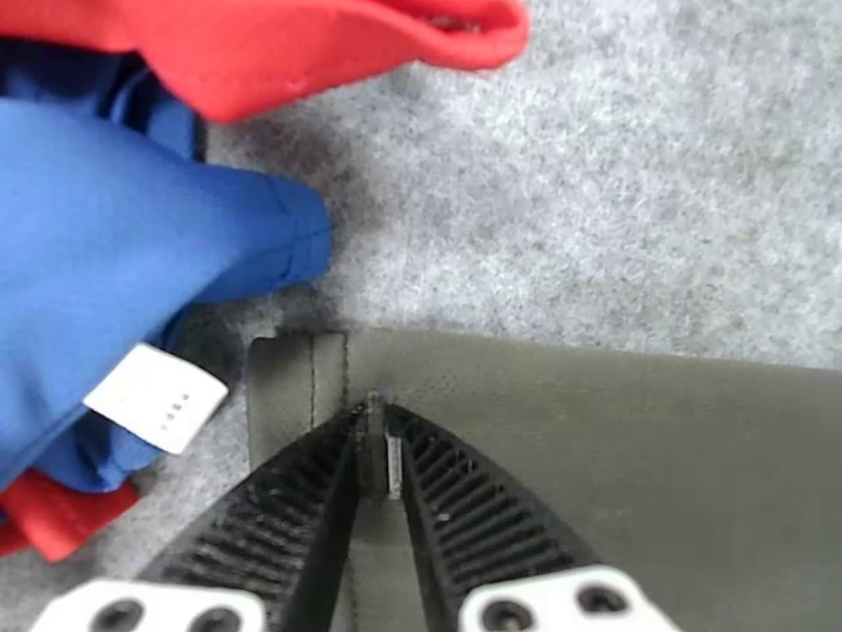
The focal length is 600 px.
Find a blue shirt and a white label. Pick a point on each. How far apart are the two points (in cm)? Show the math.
Blue shirt: at (120, 252), depth ≈ 8.1 cm
White label: at (155, 399), depth ≈ 8.9 cm
Gap across the image ≈ 2.1 cm
Depth gap = 8.9 − 8.1 = 0.8 cm
Total distance = √(gap across the image² + depth gap²) = √(2.1² + 0.8²) = 2.2 cm
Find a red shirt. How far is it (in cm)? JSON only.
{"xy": [304, 45], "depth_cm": 7.5}
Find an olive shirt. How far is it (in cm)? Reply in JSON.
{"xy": [592, 449], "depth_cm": 12.3}
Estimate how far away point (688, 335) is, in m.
0.13
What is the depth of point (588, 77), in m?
0.12
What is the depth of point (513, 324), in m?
0.12
